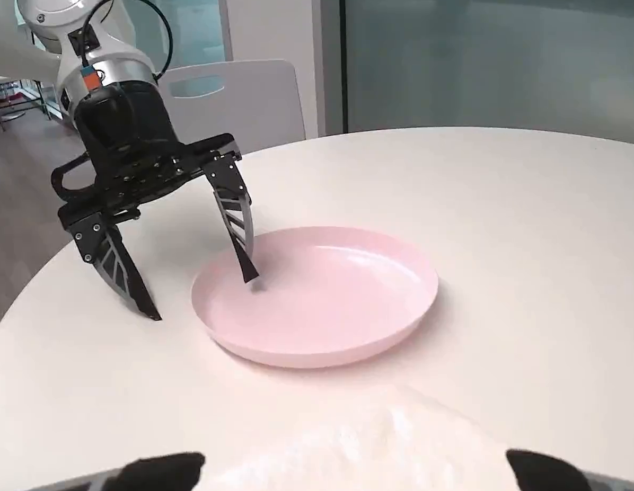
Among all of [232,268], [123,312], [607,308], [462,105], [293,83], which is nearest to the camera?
[607,308]

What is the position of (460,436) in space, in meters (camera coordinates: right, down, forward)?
(0.079, 0.103, 0.268)

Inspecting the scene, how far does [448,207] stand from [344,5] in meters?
0.977

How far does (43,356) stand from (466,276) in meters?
0.331

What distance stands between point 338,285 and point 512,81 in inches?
31.76

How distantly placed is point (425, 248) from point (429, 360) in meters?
0.162

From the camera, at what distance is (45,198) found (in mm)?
3000

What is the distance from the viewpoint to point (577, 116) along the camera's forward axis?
3.101 ft

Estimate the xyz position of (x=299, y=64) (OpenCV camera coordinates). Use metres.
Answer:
(-0.049, -0.494, 1.447)

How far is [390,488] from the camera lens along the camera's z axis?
239 mm

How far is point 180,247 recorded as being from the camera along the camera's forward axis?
0.503 m

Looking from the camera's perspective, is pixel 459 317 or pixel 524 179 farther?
pixel 524 179

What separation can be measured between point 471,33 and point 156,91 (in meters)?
0.864

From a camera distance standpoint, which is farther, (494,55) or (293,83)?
(293,83)

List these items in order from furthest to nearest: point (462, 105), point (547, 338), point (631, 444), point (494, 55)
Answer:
point (462, 105) > point (494, 55) > point (547, 338) > point (631, 444)

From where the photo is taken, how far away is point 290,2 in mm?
1393

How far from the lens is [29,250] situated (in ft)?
7.881

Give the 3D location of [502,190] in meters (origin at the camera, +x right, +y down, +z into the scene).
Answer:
(0.212, -0.068, 0.590)

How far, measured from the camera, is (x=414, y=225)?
519mm

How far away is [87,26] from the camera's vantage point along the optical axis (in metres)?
0.392

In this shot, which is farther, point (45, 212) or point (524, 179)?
point (45, 212)

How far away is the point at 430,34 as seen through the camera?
116.6 cm

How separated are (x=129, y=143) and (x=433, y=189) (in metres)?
0.346
